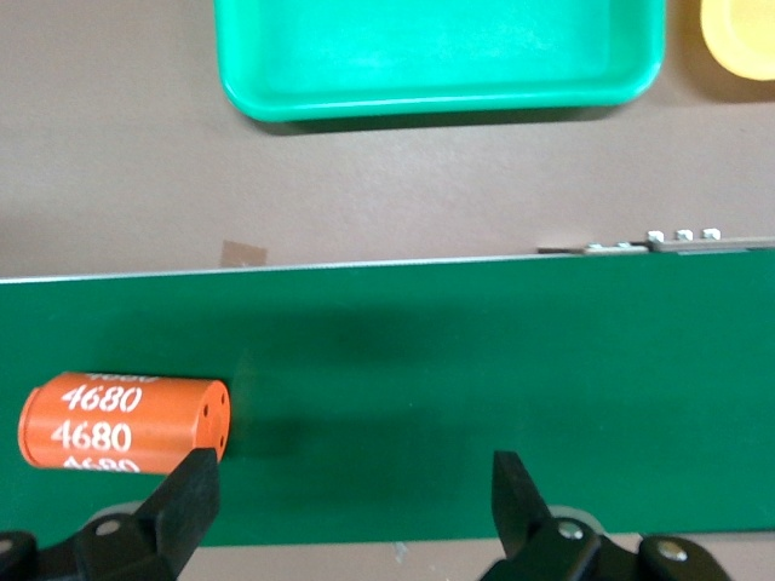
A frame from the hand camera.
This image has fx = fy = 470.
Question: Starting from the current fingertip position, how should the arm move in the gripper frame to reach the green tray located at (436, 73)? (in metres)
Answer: right by 0.040 metres / up by 0.179 metres / forward by 0.144 metres

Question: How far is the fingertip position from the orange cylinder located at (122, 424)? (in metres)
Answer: about 0.111 metres

